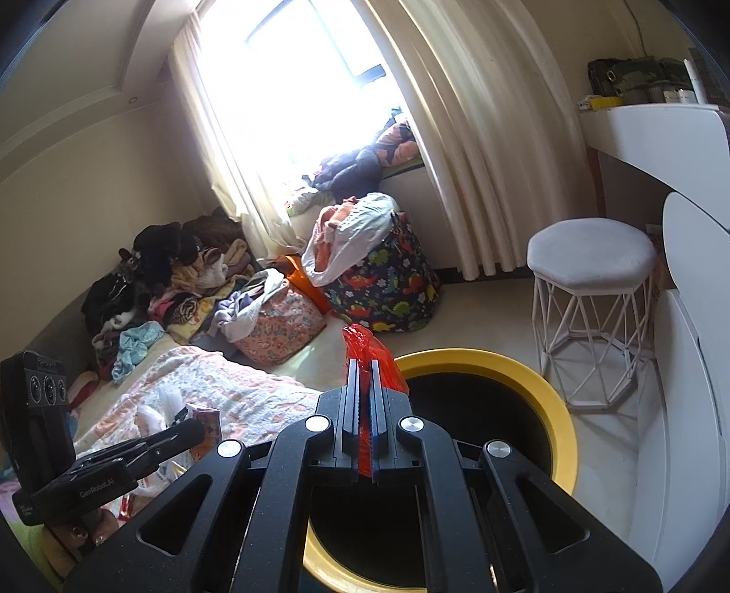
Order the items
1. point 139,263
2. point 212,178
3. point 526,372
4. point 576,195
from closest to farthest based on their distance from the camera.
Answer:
1. point 526,372
2. point 576,195
3. point 139,263
4. point 212,178

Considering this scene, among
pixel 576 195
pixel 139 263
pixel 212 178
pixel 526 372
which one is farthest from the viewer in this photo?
pixel 212 178

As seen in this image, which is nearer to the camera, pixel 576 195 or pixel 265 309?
pixel 576 195

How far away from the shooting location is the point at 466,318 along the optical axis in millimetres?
1183

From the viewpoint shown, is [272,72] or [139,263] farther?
[272,72]

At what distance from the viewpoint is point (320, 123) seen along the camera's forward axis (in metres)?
2.015

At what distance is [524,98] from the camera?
2.182 ft

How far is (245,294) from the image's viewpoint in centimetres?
142.6

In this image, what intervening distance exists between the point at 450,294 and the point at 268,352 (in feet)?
3.347

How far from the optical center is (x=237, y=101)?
57.54 inches

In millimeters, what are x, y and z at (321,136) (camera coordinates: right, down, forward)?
(-359, -1395, 2094)

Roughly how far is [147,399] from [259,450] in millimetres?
818

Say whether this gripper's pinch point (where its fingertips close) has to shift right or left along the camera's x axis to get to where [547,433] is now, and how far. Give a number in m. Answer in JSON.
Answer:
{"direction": "right", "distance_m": 0.159}

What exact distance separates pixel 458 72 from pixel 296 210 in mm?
1294

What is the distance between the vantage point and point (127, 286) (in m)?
1.381

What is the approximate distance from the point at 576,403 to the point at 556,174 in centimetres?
78.7

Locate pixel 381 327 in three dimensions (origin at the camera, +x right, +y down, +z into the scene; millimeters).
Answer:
(85, 131, 1289)

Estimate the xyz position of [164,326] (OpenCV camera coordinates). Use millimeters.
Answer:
(-1289, 178, 1482)

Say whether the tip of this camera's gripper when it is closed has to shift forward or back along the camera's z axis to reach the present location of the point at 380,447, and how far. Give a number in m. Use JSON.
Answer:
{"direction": "back", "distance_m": 0.055}

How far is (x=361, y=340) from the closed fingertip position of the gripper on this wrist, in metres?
0.018

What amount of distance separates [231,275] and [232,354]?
562 mm

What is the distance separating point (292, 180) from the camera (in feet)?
6.518

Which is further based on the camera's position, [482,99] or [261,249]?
[261,249]

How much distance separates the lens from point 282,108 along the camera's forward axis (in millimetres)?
2076

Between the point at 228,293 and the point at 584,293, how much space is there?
188.6 centimetres

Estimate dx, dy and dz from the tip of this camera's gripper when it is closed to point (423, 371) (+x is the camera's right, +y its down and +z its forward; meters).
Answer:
(0.068, 0.046, 0.178)

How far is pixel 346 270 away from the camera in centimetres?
113.4
